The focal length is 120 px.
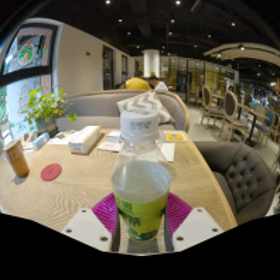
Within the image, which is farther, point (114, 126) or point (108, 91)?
point (108, 91)

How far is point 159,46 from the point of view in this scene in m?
4.039

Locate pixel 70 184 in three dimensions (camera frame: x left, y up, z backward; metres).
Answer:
(0.196, -0.122, -0.288)

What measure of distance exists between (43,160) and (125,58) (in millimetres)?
6052

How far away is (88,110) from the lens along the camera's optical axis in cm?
153.5

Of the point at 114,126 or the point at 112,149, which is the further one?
the point at 114,126

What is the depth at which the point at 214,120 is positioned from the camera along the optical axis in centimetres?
284.8

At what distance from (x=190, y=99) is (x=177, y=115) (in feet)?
16.629

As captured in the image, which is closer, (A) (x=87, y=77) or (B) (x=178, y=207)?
(B) (x=178, y=207)

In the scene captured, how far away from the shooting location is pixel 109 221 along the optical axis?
8.0cm

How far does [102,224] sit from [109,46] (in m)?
4.566

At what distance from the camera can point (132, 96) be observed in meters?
1.422

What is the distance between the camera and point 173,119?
1.240 meters

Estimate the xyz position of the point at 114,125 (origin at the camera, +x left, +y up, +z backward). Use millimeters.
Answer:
(273, 156, -1267)

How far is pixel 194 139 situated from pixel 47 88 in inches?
106.81

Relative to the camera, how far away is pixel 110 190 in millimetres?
284

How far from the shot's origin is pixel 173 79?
18.177 feet
